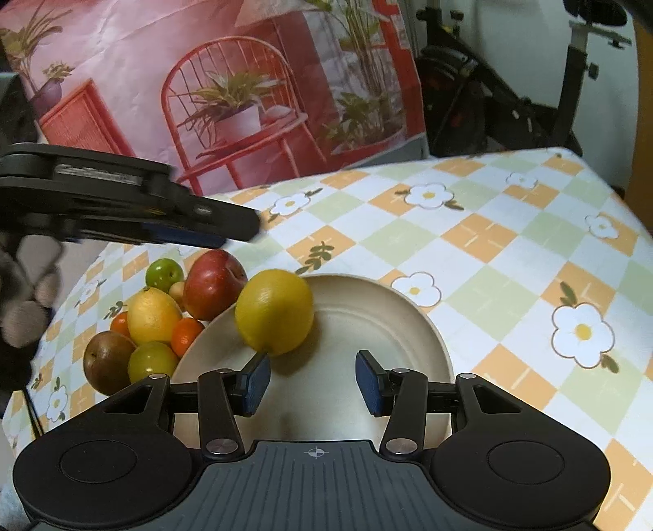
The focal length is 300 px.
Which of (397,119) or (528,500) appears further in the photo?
(397,119)

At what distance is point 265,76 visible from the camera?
0.751m

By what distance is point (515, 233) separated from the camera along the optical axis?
0.233 m

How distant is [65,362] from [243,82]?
832 mm

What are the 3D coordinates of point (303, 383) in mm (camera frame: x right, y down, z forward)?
(-6, 67, 202)

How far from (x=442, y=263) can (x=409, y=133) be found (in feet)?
3.473

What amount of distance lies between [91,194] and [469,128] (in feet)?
4.198

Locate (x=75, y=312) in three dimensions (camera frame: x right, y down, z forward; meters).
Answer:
(-0.410, 0.047, 0.411)

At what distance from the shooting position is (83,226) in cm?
13.4

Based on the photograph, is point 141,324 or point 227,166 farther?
point 227,166

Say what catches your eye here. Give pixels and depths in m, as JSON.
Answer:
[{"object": "checked flower cloth", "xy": [509, 253], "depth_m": 0.220}, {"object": "yellow lemon", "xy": [274, 311], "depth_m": 0.197}, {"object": "beige plate", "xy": [388, 326], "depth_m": 0.201}, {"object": "red plant poster", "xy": [229, 102], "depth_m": 0.754}, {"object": "red apple", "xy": [214, 283], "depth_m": 0.239}]

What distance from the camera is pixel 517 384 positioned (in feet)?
0.495

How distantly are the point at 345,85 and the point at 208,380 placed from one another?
41.72 inches

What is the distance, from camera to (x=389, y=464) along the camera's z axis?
52 mm

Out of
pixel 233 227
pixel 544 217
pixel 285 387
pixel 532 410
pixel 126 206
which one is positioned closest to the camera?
pixel 532 410

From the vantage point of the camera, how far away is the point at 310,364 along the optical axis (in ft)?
0.690

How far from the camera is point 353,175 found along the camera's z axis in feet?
1.321

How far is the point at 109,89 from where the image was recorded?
56.4cm
